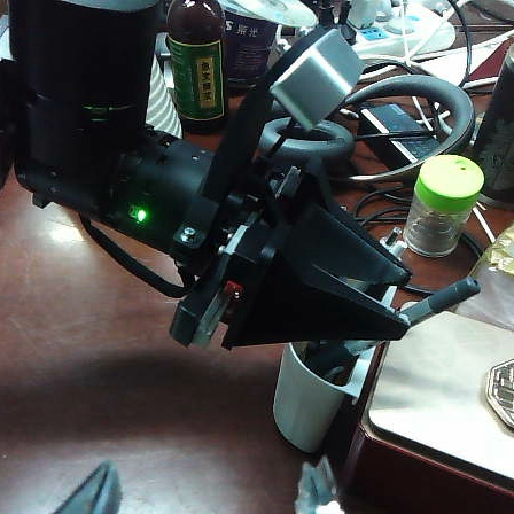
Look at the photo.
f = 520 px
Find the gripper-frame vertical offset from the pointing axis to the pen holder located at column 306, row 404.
down 142 mm
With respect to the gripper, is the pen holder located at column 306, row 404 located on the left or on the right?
right
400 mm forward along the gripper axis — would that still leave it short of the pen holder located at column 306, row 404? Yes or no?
no
